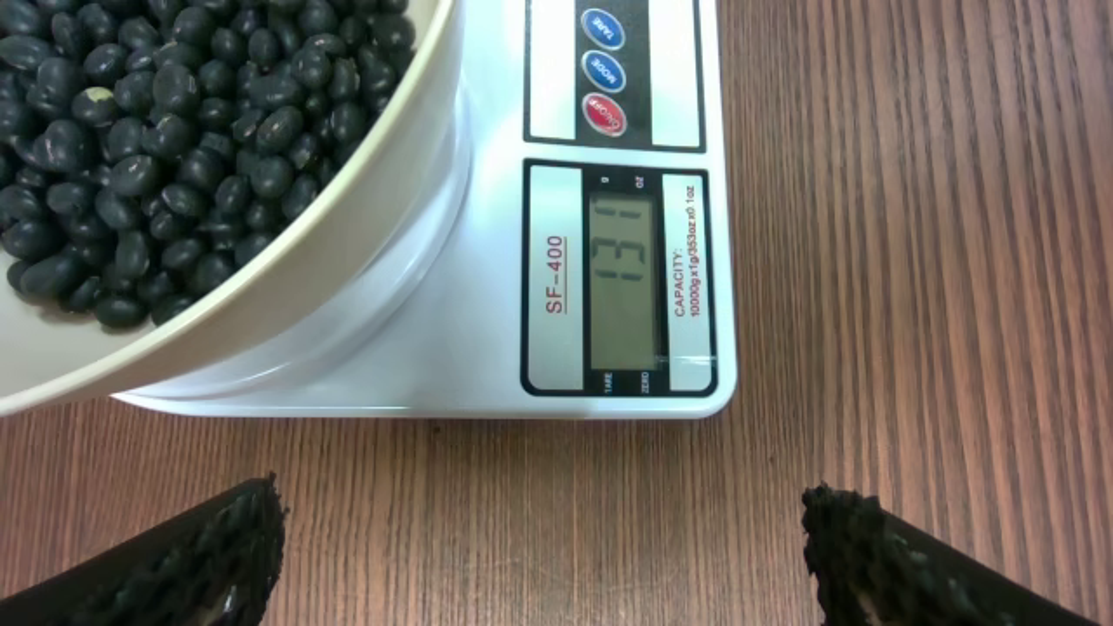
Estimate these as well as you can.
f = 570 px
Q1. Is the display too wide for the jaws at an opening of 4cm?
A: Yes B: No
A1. B

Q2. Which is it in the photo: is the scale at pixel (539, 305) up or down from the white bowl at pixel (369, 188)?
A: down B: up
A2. A

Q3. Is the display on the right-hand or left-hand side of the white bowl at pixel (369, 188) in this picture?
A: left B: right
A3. B

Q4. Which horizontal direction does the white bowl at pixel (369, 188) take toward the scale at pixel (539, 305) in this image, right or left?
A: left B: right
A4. B

